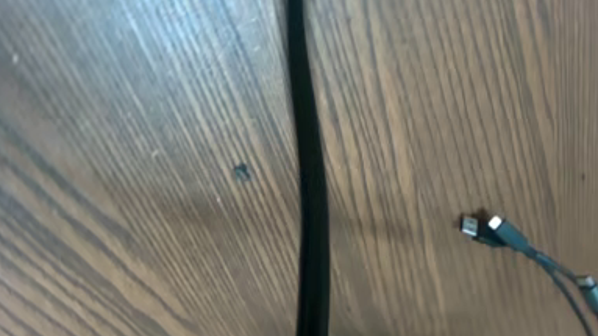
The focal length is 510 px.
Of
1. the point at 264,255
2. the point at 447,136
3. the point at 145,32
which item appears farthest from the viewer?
the point at 447,136

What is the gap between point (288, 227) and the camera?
29.4 cm

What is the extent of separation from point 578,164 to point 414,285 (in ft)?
0.545

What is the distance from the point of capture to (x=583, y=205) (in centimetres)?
42.0

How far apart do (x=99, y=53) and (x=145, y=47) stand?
0.76 inches

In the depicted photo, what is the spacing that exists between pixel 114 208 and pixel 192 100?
0.210ft

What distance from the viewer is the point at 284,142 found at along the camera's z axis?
0.894ft

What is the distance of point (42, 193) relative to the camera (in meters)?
0.228

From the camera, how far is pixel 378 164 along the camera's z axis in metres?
0.306

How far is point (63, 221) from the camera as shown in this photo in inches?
9.30

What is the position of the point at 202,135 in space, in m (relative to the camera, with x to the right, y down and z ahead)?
(-0.047, -0.016, 0.251)

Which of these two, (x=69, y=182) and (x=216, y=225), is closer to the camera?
(x=69, y=182)

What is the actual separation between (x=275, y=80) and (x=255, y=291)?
0.413ft

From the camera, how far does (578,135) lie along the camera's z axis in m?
0.381

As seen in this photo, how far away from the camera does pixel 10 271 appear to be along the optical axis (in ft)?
0.767

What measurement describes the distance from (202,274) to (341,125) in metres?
0.113

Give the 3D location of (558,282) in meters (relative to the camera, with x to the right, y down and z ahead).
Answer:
(0.237, 0.104, 0.451)

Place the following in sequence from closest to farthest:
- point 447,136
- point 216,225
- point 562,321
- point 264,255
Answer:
1. point 216,225
2. point 264,255
3. point 447,136
4. point 562,321

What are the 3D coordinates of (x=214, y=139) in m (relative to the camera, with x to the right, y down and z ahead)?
(-0.042, -0.014, 0.255)

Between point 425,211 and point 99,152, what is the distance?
0.686ft

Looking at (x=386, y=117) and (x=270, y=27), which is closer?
(x=270, y=27)

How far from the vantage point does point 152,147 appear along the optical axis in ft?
0.794

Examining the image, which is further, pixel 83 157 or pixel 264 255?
pixel 264 255
